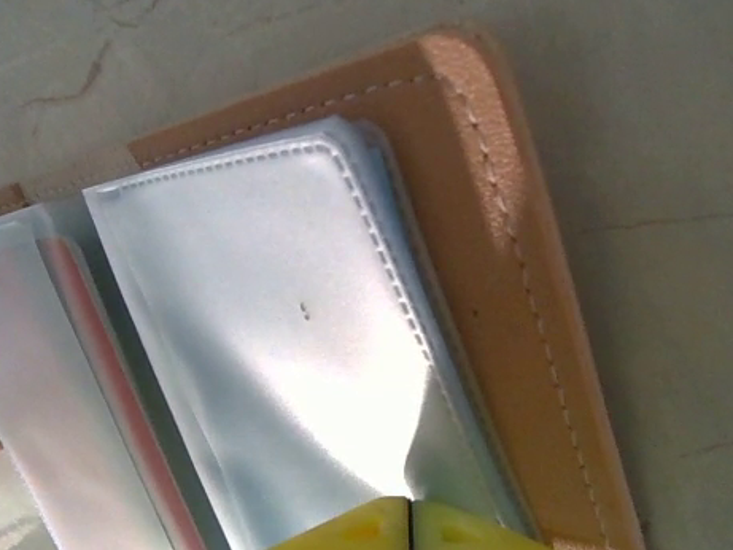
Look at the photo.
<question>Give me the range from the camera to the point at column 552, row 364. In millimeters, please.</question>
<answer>~69mm</answer>
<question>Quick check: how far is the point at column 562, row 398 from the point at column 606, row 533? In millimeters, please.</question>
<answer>~20mm</answer>
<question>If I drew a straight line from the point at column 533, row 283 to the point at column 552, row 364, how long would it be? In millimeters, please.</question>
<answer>~10mm</answer>
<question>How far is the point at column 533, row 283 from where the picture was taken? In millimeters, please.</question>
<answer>~67mm</answer>
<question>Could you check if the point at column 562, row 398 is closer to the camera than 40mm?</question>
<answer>no</answer>
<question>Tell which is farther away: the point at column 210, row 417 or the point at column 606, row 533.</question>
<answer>the point at column 210, row 417</answer>
